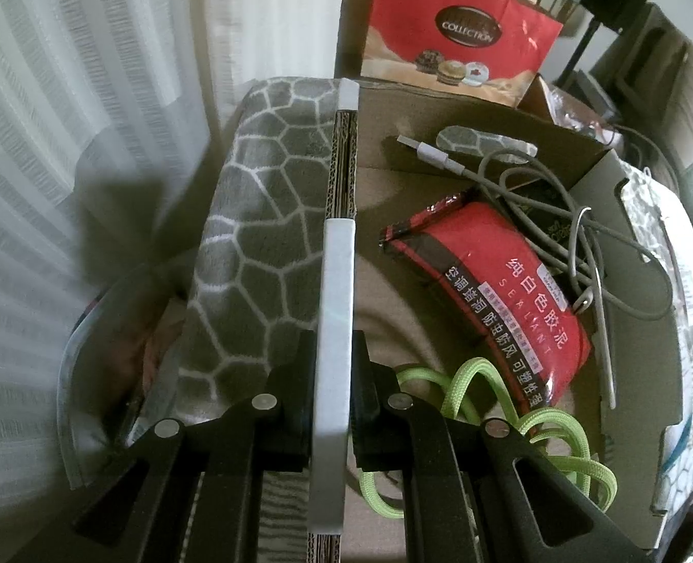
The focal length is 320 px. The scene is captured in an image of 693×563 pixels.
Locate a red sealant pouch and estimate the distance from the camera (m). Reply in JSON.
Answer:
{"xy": [497, 290], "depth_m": 0.110}

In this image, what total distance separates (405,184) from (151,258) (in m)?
0.297

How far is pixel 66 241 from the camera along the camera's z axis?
0.193 meters

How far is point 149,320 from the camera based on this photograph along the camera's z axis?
0.400 metres

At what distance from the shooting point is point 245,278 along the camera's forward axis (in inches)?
5.86

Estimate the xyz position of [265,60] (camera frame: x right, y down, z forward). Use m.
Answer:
(-0.065, -0.180, 0.207)

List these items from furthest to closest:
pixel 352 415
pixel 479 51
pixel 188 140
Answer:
pixel 479 51 > pixel 188 140 > pixel 352 415

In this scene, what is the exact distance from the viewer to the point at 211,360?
5.24 inches

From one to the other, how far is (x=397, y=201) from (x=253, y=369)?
11.7 centimetres

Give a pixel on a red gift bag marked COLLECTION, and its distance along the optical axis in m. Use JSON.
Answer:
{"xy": [456, 39], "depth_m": 0.385}

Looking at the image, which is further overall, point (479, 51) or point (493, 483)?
point (479, 51)

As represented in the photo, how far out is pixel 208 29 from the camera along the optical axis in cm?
14.7

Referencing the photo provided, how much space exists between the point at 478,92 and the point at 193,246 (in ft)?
1.847

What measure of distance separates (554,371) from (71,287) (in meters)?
0.390

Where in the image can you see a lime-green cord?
(457, 388)

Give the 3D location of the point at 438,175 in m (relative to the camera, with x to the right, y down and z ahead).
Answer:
(0.058, -0.065, 0.182)

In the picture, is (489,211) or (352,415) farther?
(489,211)

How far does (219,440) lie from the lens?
0.062 meters

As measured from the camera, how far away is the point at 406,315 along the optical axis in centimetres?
14.9

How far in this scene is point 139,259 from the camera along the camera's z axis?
29.7 cm
